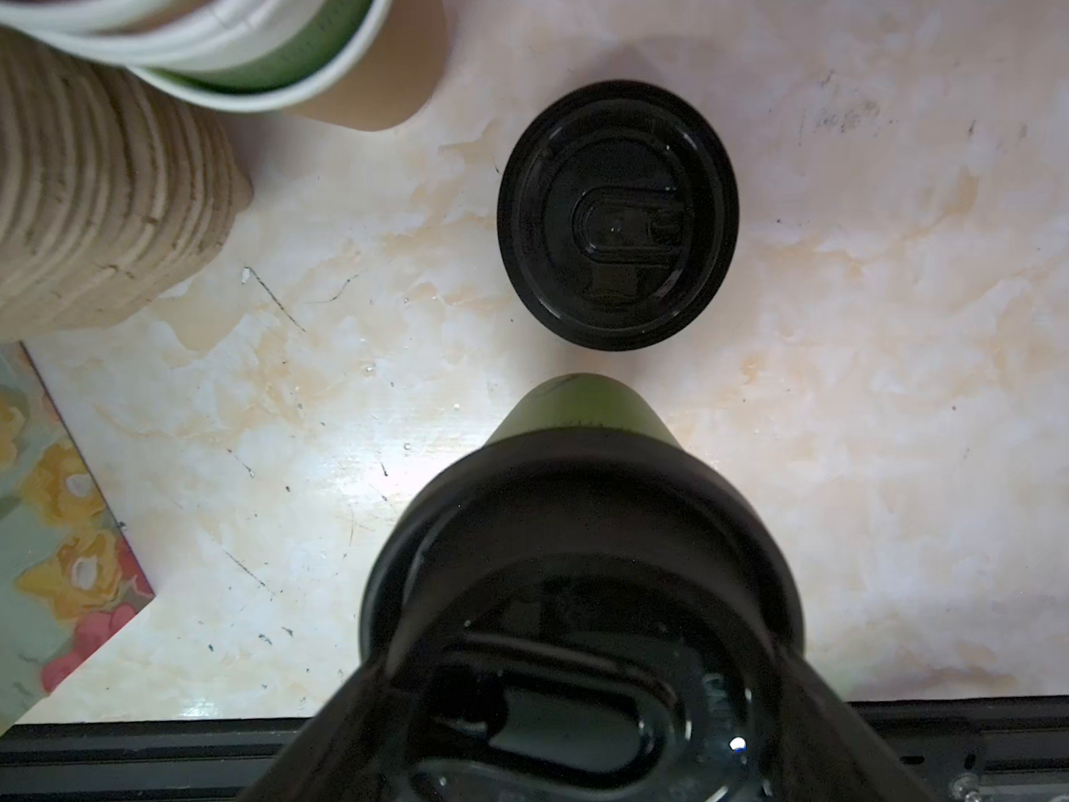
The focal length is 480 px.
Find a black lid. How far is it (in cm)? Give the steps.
Position in the image: (616, 209)
Endpoints: (498, 215), (738, 215)
Apparent size = 738 - 498 = 240 px
True size ≈ 9.0 cm
Distance = focal length * true size / apparent size = 480 * 9.0 / 240 = 18.0 cm
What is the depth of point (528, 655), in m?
0.076
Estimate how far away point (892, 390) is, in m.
0.235
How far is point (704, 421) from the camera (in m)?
0.237
